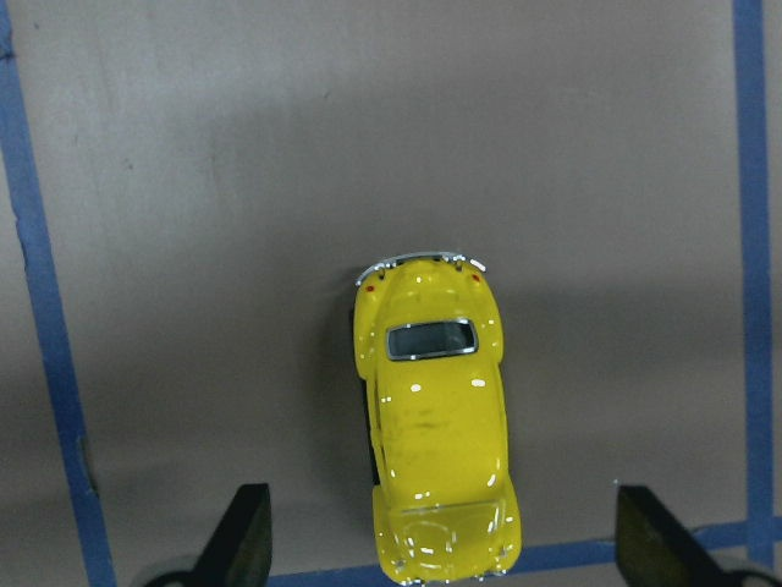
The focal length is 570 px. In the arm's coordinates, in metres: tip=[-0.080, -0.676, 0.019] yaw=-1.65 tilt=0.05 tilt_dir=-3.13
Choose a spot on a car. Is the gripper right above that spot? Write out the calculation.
Car: pixel (428, 327)
Where the gripper would land: (438, 498)
Offset right in the picture ≈ -0.003 m
Offset up in the picture ≈ 0.048 m
Picture right, in the arm's axes = (cos(yaw), sin(yaw)) = (cos(-1.65), sin(-1.65)) = (-0.079, -0.997)
Picture up, in the arm's axes = (-sin(yaw), cos(yaw)) = (0.997, -0.079)
Move = offset right * picture right + offset up * picture up = -0.003 * (-0.079, -0.997) + 0.048 * (0.997, -0.079) = (0.048, -0.001) m
New position = tip + move = (-0.080, -0.676) + (0.048, -0.001) = (-0.032, -0.677) m
Distance to move = sqrt(0.048^2 + (-0.001)^2) = 0.048 m
Lined up (within 0.02 m)? 0.048 >= 0.02, so no
